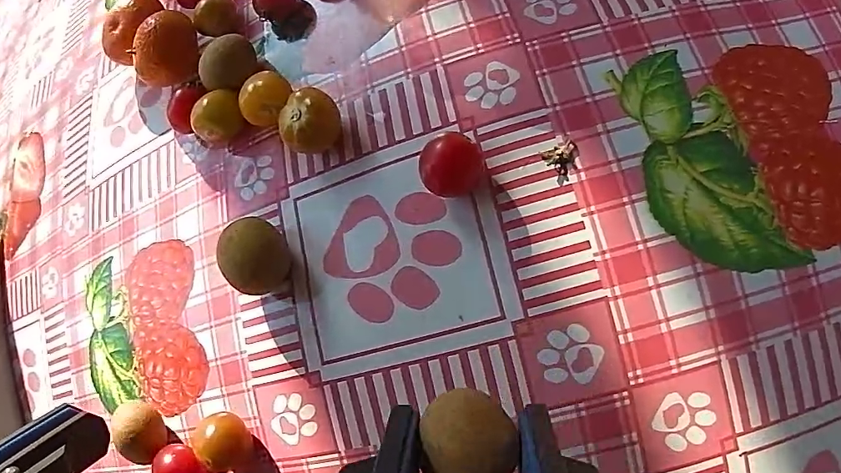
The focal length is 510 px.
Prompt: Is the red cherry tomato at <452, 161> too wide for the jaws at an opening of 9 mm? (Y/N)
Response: Y

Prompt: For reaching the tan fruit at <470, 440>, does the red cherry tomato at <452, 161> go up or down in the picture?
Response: Down

